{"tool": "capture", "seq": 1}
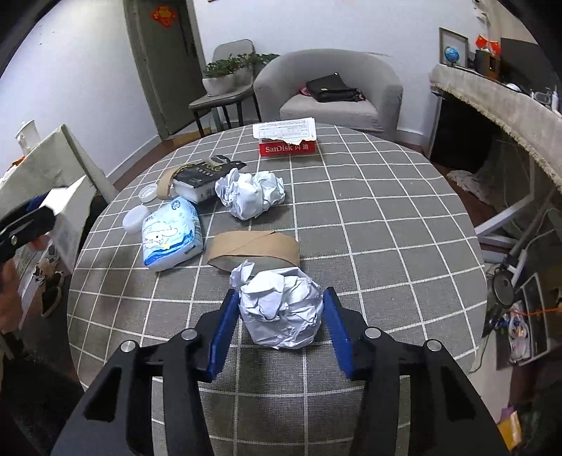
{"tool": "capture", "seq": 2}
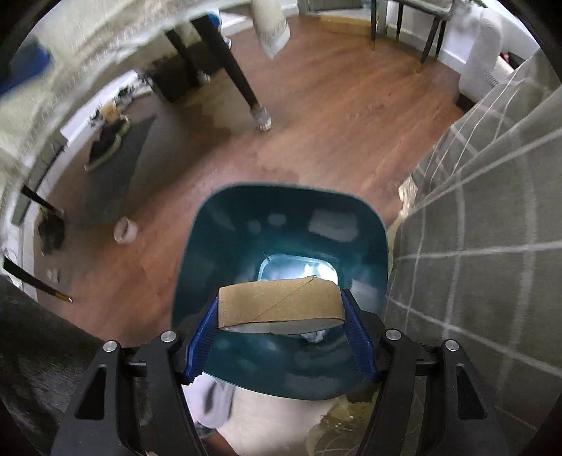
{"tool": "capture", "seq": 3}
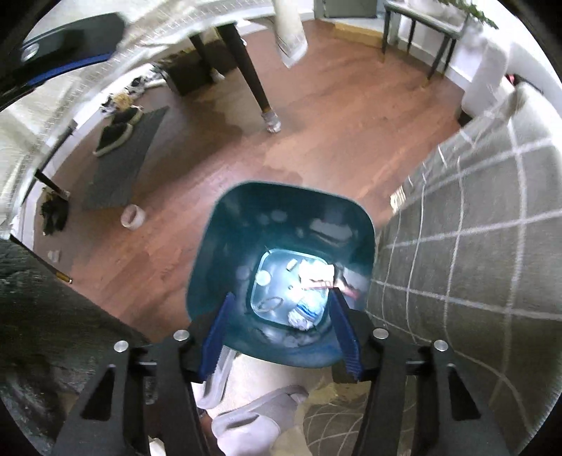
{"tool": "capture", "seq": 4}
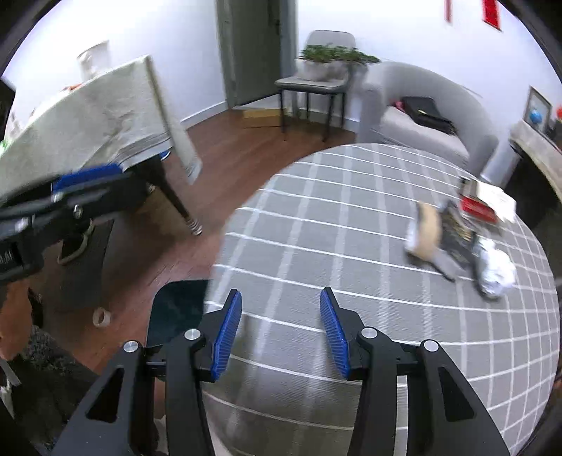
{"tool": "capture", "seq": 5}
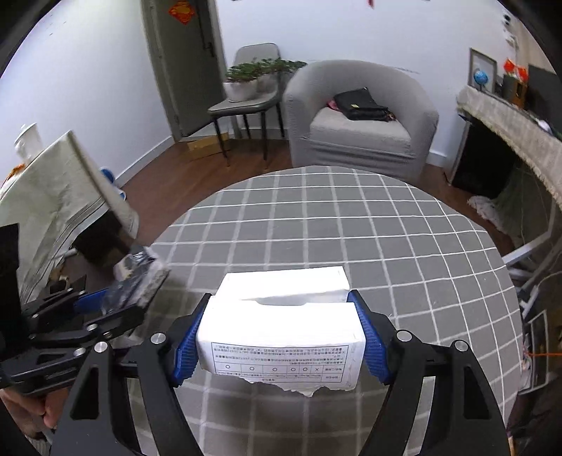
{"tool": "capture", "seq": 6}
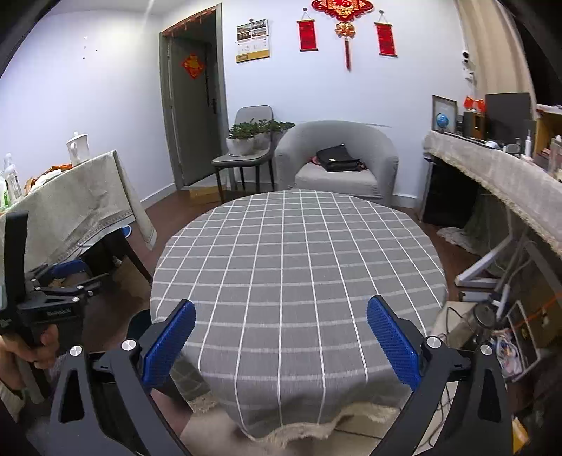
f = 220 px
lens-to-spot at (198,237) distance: 38.8 cm.
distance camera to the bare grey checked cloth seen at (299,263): 31.1 cm.
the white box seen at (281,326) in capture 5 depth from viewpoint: 9.0 cm.
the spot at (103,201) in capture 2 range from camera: 67.1 cm.
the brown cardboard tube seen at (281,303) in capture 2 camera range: 9.5 cm.
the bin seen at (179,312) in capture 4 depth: 43.5 cm.
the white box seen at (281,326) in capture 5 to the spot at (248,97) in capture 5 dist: 140.8 cm.
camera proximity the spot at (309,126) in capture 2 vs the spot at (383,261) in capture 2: The spot at (383,261) in capture 2.
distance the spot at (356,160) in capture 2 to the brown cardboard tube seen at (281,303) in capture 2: 57.2 cm.
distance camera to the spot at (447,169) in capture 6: 111.3 cm.
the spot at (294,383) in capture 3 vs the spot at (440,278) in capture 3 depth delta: 34.5 cm.
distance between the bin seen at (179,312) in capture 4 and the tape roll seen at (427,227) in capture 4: 48.9 cm.
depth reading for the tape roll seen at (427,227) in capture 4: 14.3 cm.
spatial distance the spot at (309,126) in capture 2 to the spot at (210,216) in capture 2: 51.7 cm.
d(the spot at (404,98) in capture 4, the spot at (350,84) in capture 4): 41.0 cm.
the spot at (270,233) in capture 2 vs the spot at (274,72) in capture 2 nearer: The spot at (270,233) in capture 2.
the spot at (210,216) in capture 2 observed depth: 26.6 cm.
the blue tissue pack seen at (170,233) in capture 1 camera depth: 18.0 cm.
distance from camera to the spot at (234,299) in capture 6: 25.8 cm.
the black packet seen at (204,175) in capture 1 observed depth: 20.6 cm.
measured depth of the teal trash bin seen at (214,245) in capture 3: 31.3 cm.
